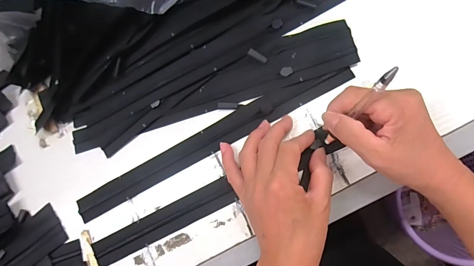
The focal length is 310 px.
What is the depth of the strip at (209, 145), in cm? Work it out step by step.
Endpoints: (79, 215), (348, 69)
Physical span ≈ 35.3 cm
Span in pixels = √((348 - 79)² + (215 - 69)²) = 306 px
Depth = focal length × physical span / span in pixels = 310 × 35.3 / 306 = 35.8 cm
